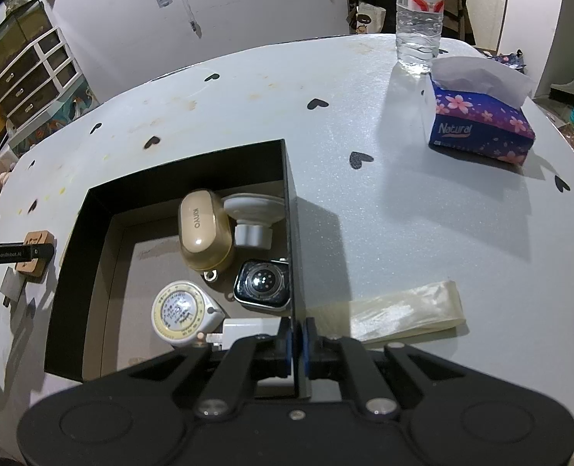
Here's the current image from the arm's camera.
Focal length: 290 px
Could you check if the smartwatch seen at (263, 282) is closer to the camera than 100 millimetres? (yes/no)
No.
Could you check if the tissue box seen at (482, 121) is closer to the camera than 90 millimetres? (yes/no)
No.
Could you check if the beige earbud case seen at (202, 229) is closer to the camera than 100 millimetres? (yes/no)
No.
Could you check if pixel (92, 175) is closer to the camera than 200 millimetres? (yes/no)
No.
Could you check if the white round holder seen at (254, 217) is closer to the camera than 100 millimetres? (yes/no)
No.
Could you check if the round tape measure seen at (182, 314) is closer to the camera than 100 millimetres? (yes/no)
No.
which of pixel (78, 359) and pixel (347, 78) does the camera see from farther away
Pixel (347, 78).
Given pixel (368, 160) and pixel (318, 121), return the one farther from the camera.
Pixel (318, 121).
